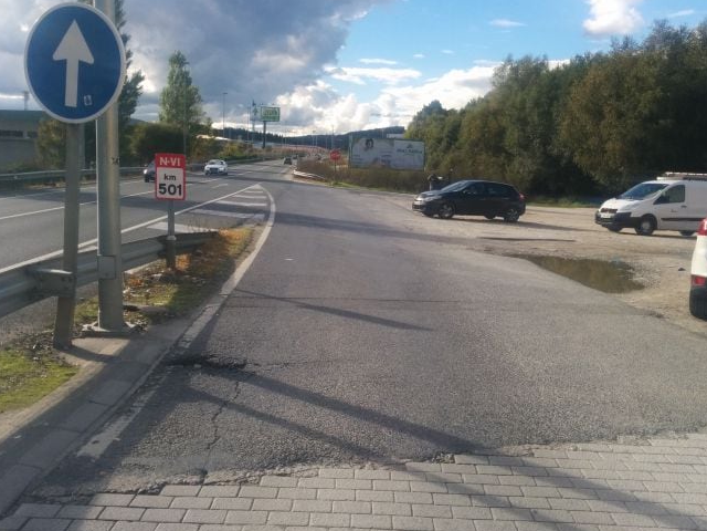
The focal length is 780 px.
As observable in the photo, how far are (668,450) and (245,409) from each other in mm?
2936

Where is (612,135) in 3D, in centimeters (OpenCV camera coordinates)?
(1467, -735, 4368)

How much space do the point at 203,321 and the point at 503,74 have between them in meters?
62.5

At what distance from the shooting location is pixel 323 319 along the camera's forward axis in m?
9.05

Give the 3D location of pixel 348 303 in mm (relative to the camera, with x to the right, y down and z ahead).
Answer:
(-64, 497, 10158)

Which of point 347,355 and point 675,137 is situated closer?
point 347,355

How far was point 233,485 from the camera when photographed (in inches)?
173

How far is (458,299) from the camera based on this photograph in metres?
10.8

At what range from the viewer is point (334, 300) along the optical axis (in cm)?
1035

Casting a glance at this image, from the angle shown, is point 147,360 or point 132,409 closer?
point 132,409

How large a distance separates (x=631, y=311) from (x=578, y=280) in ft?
11.3

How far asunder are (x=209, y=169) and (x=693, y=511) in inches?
2553

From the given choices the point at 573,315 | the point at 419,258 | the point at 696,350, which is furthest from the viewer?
the point at 419,258

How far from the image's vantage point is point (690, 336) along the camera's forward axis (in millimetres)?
8853

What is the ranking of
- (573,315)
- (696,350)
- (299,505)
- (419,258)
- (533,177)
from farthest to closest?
(533,177)
(419,258)
(573,315)
(696,350)
(299,505)

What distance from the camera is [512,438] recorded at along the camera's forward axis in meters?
5.31

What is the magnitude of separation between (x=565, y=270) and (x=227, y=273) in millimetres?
6994

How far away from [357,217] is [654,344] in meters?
20.7

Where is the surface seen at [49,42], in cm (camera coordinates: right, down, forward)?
(-259, -190, 660)

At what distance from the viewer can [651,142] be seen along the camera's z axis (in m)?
43.5

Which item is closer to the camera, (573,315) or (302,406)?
(302,406)

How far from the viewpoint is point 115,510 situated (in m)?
4.02

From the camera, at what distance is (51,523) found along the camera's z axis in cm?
387
